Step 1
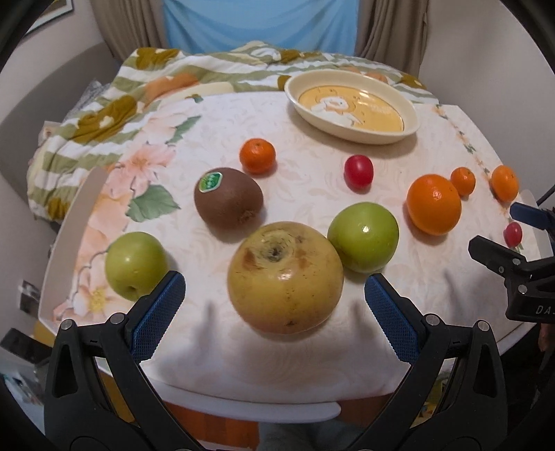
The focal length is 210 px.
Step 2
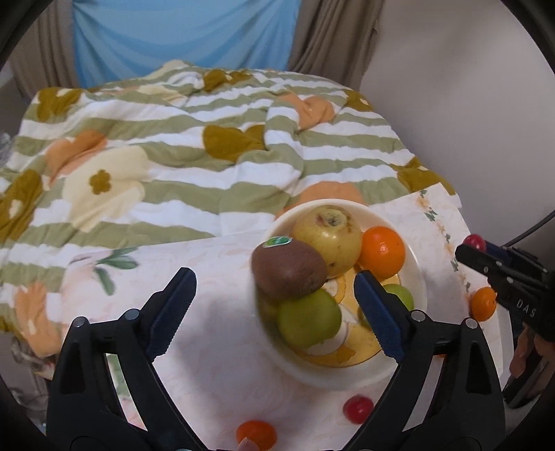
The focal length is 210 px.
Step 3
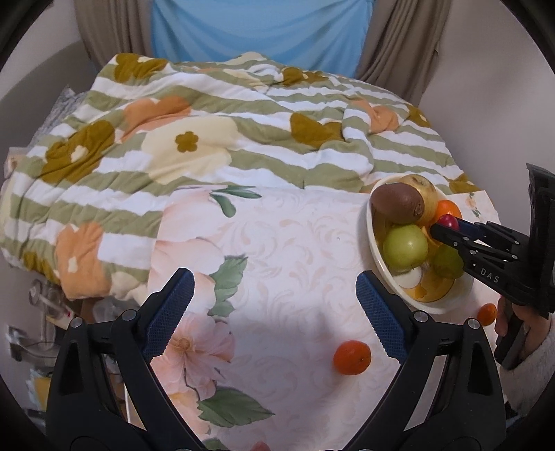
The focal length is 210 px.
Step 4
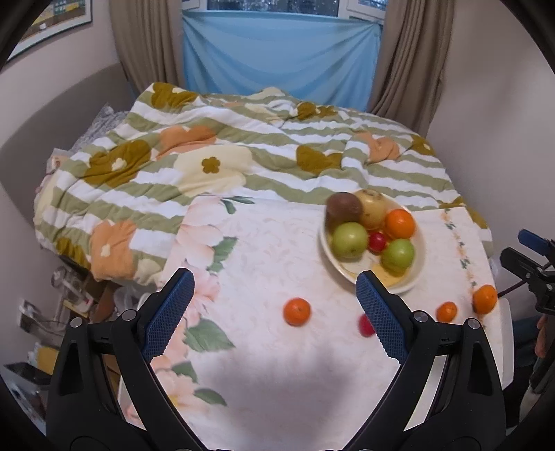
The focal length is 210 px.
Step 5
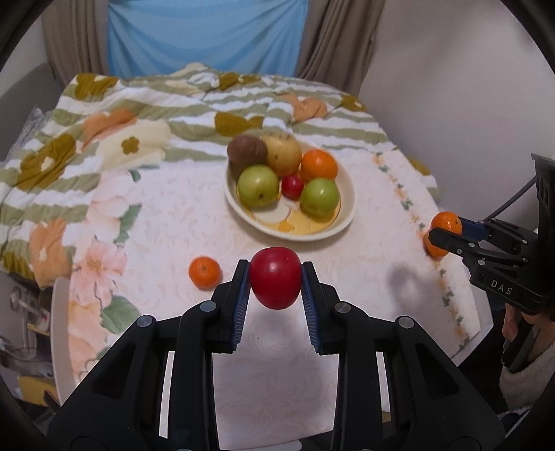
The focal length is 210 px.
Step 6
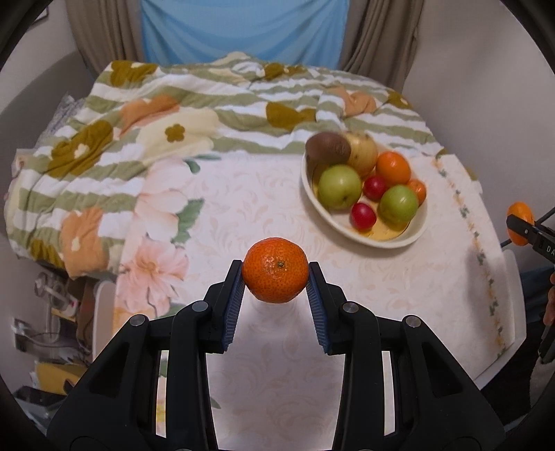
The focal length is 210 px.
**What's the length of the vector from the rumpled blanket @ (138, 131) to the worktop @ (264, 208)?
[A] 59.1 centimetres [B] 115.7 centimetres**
[A]

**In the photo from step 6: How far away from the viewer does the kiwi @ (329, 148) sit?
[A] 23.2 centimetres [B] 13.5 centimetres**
[A]

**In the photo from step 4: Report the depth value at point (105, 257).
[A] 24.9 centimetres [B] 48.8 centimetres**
[B]

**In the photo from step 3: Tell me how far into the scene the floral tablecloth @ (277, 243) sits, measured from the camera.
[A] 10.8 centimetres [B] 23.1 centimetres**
[B]

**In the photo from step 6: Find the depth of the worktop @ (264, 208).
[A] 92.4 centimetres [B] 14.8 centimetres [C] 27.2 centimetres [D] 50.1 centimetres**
[C]

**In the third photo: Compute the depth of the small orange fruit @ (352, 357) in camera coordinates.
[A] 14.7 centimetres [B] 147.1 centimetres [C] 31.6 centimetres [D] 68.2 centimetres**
[A]

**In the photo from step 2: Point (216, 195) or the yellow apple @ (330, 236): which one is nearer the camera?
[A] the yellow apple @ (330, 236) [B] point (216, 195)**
[A]

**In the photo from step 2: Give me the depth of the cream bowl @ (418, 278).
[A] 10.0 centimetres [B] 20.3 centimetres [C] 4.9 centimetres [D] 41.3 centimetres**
[B]

